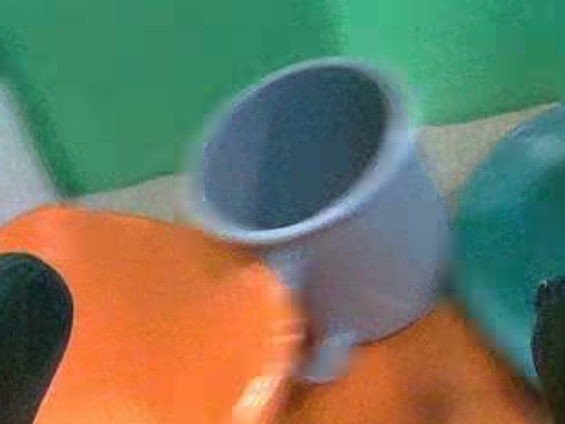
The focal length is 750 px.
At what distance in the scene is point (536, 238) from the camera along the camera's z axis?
286 mm

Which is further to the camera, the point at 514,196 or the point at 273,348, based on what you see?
the point at 514,196

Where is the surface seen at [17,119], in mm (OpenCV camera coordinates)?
(-136, -47, 375)

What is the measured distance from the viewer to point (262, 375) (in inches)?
8.13

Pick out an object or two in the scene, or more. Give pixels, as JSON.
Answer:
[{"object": "grey cup", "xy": [324, 192]}]

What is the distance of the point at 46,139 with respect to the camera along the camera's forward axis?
424 mm

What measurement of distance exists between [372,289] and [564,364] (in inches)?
6.19

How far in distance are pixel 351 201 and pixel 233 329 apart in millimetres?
54

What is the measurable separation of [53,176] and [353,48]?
19.1 centimetres

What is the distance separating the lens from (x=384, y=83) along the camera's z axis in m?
0.26

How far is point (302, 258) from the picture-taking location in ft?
0.76

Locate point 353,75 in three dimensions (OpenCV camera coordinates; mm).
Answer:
(25, -48, 265)

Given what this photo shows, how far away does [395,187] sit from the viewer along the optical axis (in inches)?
9.18

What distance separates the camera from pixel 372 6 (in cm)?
37.9

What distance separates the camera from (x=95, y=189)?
44.3 cm

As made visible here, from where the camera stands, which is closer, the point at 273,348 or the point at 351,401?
the point at 273,348

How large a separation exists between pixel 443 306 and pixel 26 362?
213 mm

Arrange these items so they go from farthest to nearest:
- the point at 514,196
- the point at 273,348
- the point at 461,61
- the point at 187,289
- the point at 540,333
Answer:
the point at 461,61 > the point at 514,196 > the point at 187,289 > the point at 273,348 > the point at 540,333
